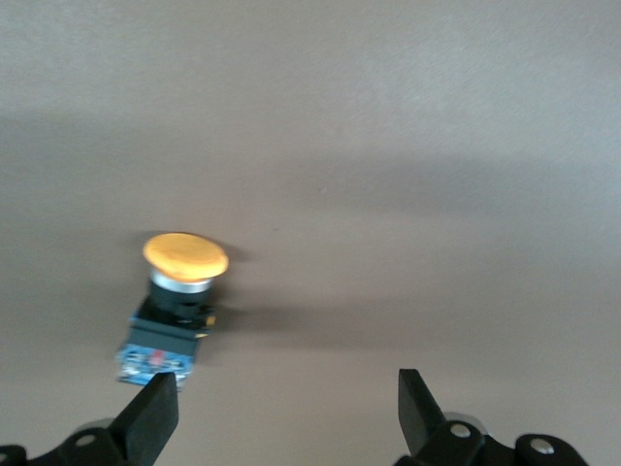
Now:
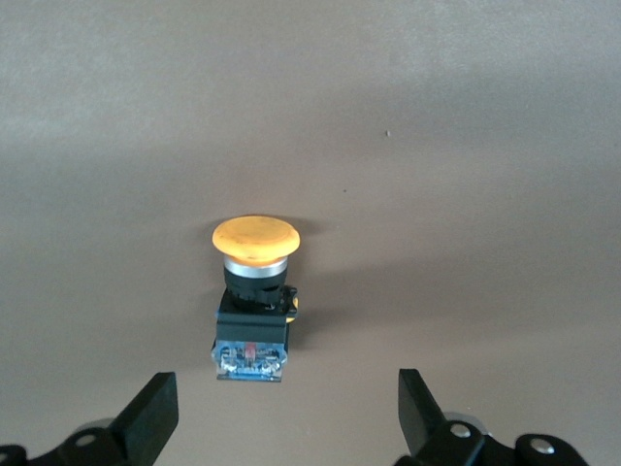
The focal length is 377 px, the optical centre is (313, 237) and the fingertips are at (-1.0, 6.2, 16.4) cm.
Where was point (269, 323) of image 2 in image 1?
[181, 335]
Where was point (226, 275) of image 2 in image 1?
[150, 285]
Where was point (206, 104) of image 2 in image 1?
[166, 127]
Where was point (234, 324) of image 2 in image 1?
[147, 331]
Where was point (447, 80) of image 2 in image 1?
[380, 157]
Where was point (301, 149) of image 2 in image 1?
[243, 186]
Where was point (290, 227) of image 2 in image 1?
[220, 252]
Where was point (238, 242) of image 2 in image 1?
[169, 257]
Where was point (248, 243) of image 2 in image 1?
[178, 259]
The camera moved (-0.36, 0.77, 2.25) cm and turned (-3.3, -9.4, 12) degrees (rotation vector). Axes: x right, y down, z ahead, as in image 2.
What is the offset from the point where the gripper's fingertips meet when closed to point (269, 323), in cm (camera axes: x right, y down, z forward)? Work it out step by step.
Same point in image 1: (181, 335)
Lens distortion: small
With the camera's turn undone = (181, 335) rotated by (3.3, 9.4, -12) degrees = (268, 327)
Parallax in y = 327 - 323 = 4 px, too small to triangulate
Estimated depth ≈ 17.8 cm
Right of the camera = (x - centre x) * depth / focal length = (269 - 313) * 17.8 / 377 = -2.1 cm
Down from the camera = (y - centre y) * depth / focal length = (323 - 237) * 17.8 / 377 = 4.1 cm
From the fingertips = (right, down, depth) - fingertips = (-2.1, 4.1, 17.8) - (-1.0, 6.2, 16.4) = (-1.1, -2.1, 1.4) cm
Is that point where the fingertips would close? no
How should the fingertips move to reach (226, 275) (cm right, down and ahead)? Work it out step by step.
Same point in image 1: (150, 285)
Lens distortion: small
With the camera's turn undone = (150, 285) rotated by (3.3, 9.4, -12) degrees = (230, 286)
Parallax in y = 286 - 275 = 11 px
Pixels from centre = 286 - 237 = 49 px
Depth = (focal length * move down - pixels from centre * move ahead) / parallax = (377 * 0.77 - 49 * 2.25) / 11 = (290.29 - 110.25) / 11 = 180.04 / 11 = 16.4 cm
Right of the camera = (x - centre x) * depth / focal length = (226 - 313) * 16.4 / 377 = -3.8 cm
Down from the camera = (y - centre y) * depth / focal length = (275 - 237) * 16.4 / 377 = 1.7 cm
From the fingertips = (right, down, depth) - fingertips = (-3.8, 1.7, 16.4) - (-1.0, 6.2, 16.4) = (-2.8, -4.5, 0.0) cm
Is that point where the fingertips would close? no
